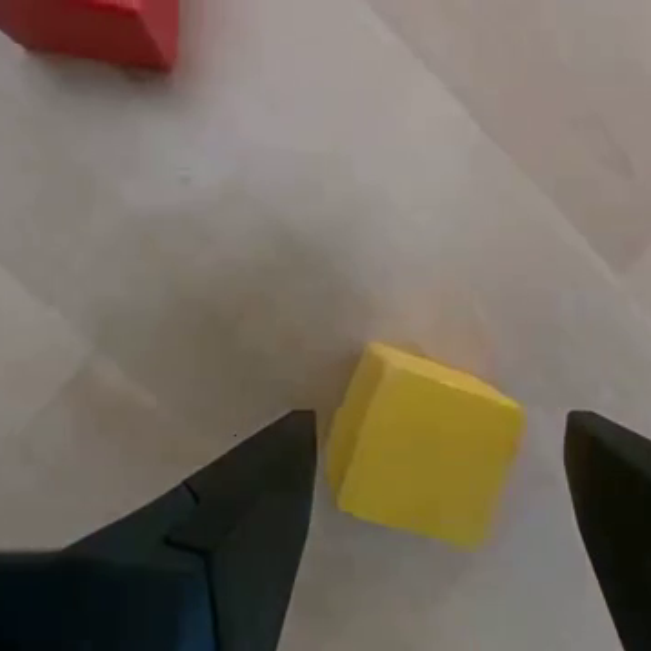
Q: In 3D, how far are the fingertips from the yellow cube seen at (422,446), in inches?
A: 0.2
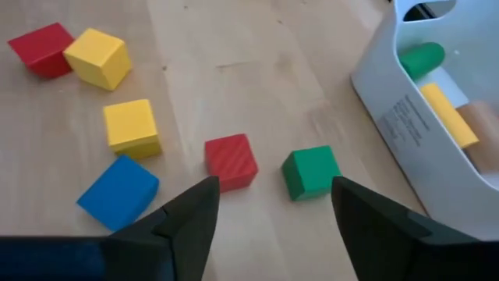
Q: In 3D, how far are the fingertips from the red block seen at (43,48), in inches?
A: 8.1
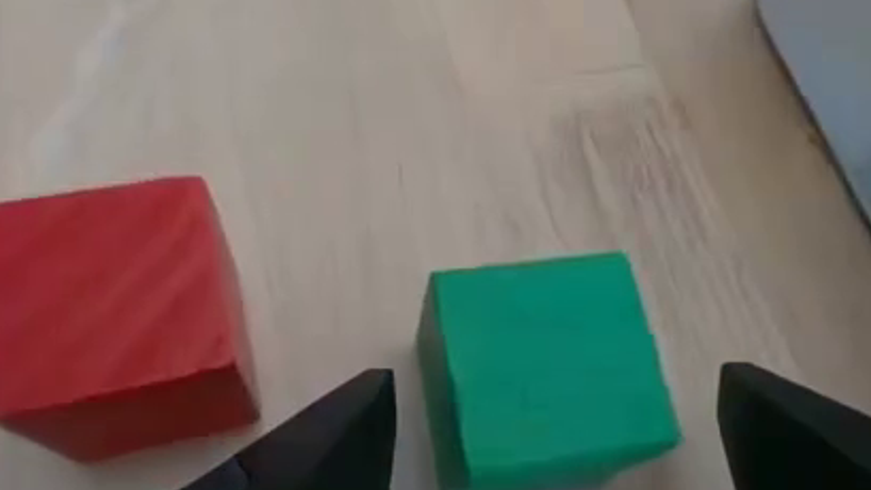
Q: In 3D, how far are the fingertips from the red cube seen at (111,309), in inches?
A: 2.5
